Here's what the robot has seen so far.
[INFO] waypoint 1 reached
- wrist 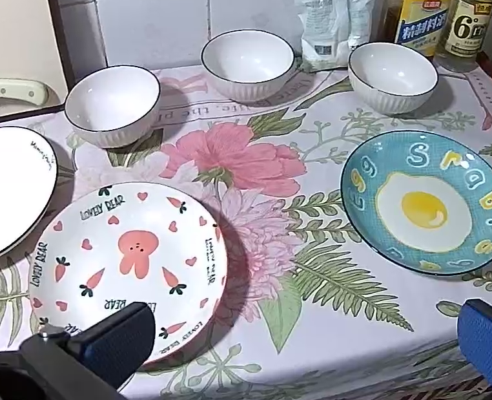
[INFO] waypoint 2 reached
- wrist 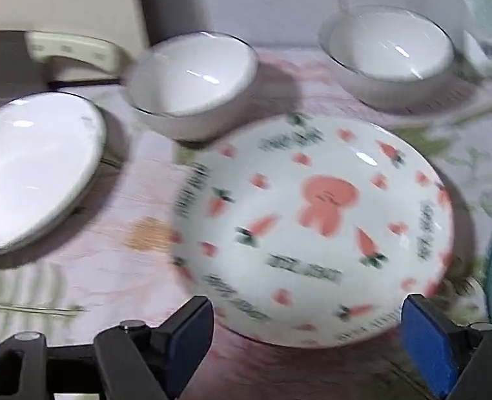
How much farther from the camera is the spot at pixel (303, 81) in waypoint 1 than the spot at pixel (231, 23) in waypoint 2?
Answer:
14.6 cm
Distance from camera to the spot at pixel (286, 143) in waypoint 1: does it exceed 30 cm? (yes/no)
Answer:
yes
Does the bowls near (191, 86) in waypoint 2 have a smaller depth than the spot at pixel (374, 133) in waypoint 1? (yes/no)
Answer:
yes
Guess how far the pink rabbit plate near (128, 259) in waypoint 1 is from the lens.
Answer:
47.6 cm
